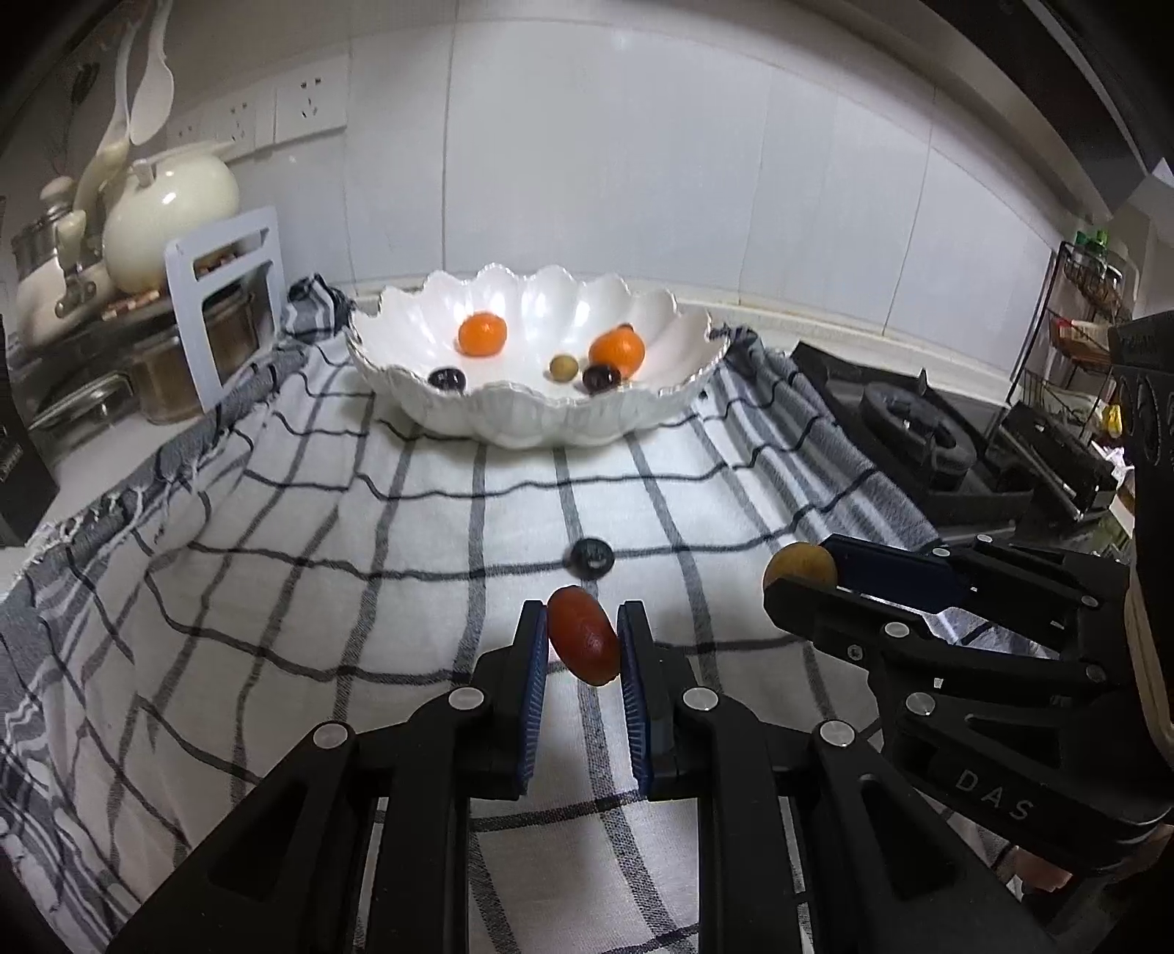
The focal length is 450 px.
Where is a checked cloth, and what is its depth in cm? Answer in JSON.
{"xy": [367, 588], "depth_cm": 20.0}
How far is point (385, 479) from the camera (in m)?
0.259
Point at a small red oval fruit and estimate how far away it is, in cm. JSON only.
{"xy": [584, 646], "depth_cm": 11.5}
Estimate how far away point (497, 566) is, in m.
0.221
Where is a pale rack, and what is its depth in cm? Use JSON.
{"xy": [228, 294], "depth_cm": 28.8}
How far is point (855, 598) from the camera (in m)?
0.107
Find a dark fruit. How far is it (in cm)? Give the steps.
Position in the image: (591, 558)
Opposite edges: (573, 542), (605, 574)
Size in the image = sqrt((605 - 573)^2 + (574 - 542)^2) = 45 px
Actual size: about 2.2 cm
Distance from the camera = focal length * actual size / size in the image = 450 * 2.2 / 45 = 22.0 cm
